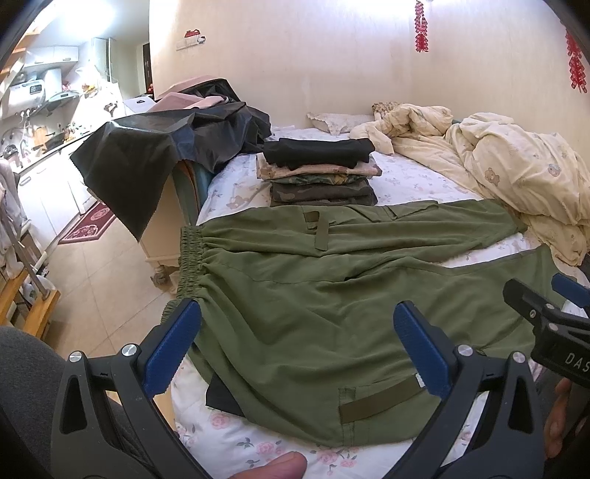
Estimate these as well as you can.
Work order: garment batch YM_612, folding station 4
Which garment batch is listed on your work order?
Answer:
Batch YM_612
For the dark cloth at pixel x=221, y=399 and the pants at pixel x=332, y=313, which is farther from the camera?
Answer:
The pants, by depth.
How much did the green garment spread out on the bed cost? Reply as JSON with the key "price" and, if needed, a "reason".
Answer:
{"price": null, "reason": "I can't tell what it cost from the photo"}
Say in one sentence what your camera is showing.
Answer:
A pair of olive green pants is spread out on a floral bed sheet, with a stack of folded clothes behind it and gripper fingers in the foreground.
Please compute the straight-line distance between the surface at x=133, y=139 and the pants at pixel x=332, y=313. No need to be exact.
Answer:
Straight line: 0.65 metres.
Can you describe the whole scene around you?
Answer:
I'm facing a bed with a floral sheet, where olive green pants lie flat in front of a pile of folded clothes and a rumpled cream blanket. To the left, dark and pink fabric is draped over a piece of furniture, and beyond it a tiled floor leads to a kitchen area with white cabinets. Red decorations hang on the pale wall at the upper right.
